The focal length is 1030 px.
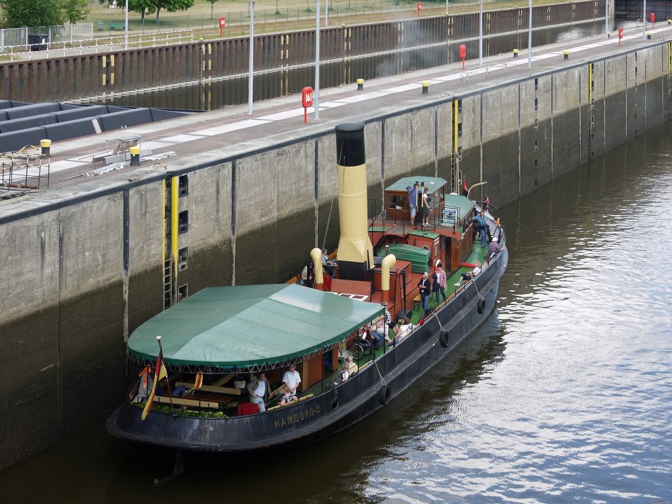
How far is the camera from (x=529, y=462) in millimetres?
26266

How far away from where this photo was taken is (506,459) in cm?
2645

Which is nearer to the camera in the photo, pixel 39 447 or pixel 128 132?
pixel 39 447

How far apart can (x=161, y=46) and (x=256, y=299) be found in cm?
5523

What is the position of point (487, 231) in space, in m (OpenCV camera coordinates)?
(5.70, -0.78, 38.88)

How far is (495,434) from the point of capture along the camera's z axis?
27781mm

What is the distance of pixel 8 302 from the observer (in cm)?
2459

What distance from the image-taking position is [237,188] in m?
33.0

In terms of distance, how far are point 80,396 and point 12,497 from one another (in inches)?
139

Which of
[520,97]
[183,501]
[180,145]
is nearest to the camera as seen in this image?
[183,501]

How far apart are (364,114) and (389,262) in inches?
573

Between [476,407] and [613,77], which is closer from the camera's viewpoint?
[476,407]

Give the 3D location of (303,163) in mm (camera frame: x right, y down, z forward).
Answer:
(-1158, -3147, 36781)

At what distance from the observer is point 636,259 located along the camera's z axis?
140 ft

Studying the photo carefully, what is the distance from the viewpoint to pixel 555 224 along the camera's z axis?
49469mm

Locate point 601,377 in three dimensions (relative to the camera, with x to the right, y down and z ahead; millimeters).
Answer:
(8033, 3803, 31219)

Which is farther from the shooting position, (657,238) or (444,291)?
(657,238)

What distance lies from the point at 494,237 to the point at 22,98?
37.8 metres

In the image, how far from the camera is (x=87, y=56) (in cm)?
7069

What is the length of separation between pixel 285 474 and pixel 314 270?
304 inches

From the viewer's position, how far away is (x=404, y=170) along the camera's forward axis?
43906mm

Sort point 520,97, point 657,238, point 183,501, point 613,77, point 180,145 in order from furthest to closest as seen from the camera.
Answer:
point 613,77, point 520,97, point 657,238, point 180,145, point 183,501

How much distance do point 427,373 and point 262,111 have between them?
1930 cm
